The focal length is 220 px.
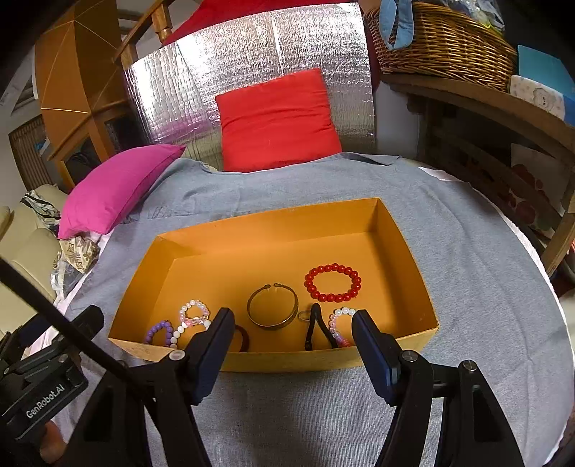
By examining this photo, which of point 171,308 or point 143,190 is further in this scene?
point 143,190

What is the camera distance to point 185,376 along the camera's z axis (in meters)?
0.065

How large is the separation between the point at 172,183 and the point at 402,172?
593 millimetres

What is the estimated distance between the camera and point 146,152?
49.6 cm

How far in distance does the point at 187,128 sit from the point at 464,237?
1014 mm

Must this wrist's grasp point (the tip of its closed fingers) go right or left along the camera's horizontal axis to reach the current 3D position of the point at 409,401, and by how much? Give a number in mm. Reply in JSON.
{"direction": "right", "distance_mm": 35}

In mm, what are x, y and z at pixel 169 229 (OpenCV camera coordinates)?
(-281, -55, 453)

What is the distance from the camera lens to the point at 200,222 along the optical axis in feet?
1.473

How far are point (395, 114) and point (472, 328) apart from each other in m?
0.904

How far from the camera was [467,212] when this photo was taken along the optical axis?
1.028 ft

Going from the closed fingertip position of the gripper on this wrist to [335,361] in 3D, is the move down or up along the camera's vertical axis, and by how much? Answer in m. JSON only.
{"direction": "down", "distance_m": 0.057}

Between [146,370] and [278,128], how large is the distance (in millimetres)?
734

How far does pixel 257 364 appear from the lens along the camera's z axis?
0.179 m

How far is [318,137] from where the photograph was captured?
0.635 metres

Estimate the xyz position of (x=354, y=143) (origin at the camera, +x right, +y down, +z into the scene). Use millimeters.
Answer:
(268, -466, 832)

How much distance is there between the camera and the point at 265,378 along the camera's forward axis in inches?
7.85

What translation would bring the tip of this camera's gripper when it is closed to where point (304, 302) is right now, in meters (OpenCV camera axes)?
(0.015, 0.021, 0.126)

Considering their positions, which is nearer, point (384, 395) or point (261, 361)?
point (384, 395)

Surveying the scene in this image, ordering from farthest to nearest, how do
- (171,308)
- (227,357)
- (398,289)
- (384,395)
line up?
(171,308) → (398,289) → (227,357) → (384,395)

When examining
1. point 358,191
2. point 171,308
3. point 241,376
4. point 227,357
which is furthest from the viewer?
point 358,191

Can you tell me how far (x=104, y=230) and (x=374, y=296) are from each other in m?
0.518

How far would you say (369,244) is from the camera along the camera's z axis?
0.305 m

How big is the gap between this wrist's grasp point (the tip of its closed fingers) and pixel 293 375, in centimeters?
11.0

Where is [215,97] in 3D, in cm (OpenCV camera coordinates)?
(-29.8, -61.7, 67.5)

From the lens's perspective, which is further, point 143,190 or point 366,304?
point 143,190

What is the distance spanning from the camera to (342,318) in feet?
0.754

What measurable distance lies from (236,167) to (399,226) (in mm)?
542
